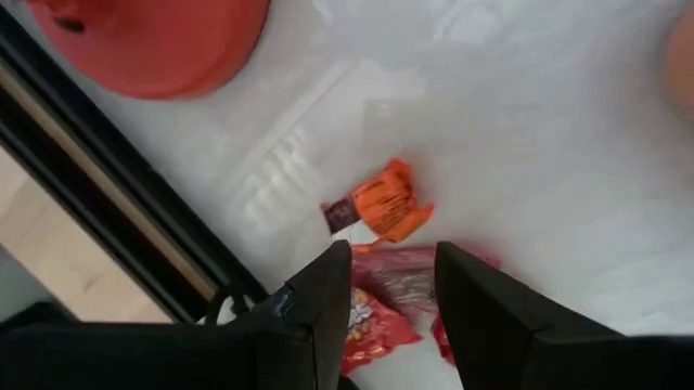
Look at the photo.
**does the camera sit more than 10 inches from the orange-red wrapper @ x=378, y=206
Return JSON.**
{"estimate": false}

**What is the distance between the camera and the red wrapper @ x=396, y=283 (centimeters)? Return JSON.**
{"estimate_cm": 22.3}

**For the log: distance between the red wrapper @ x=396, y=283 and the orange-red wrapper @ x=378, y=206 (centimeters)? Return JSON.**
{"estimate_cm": 6.2}

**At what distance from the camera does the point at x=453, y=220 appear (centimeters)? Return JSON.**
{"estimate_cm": 20.9}

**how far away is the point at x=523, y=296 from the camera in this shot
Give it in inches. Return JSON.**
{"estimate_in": 2.7}

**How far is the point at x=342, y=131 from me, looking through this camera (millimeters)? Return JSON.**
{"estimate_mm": 208}

